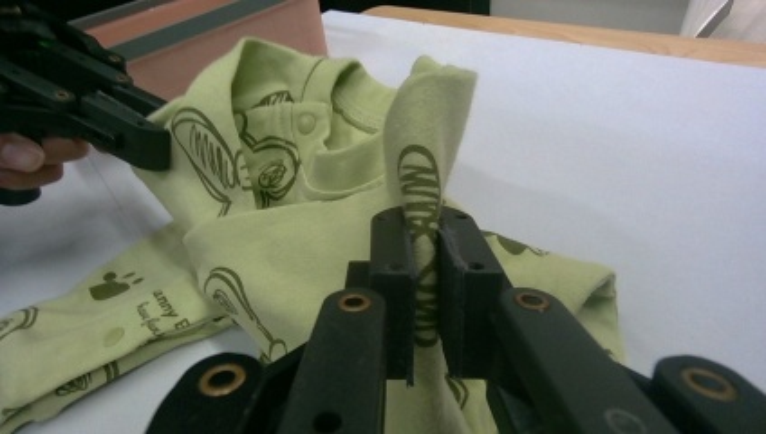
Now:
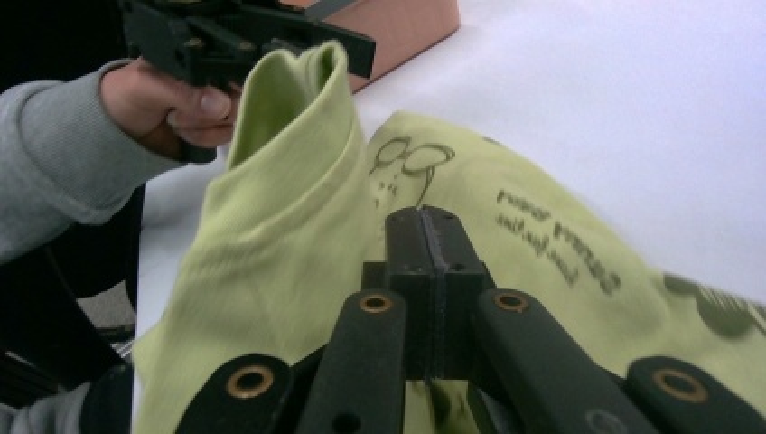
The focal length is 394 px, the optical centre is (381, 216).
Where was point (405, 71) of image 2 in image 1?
hidden
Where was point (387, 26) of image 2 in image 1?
hidden
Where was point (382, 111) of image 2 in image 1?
hidden
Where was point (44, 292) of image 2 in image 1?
out of view
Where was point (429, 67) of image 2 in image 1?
hidden
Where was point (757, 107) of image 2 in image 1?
[531, 135]
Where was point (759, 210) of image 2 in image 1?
[528, 204]
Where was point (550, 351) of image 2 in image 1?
on the gripper
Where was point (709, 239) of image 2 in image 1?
[498, 225]
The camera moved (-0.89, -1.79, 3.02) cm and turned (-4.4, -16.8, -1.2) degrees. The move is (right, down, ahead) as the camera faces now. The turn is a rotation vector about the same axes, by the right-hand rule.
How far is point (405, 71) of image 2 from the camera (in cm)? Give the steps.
In image 1: hidden, so can't triangulate
Depth ≈ 37.1 cm
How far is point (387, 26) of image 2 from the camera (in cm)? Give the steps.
In image 1: hidden, so can't triangulate
Depth ≈ 35.7 cm
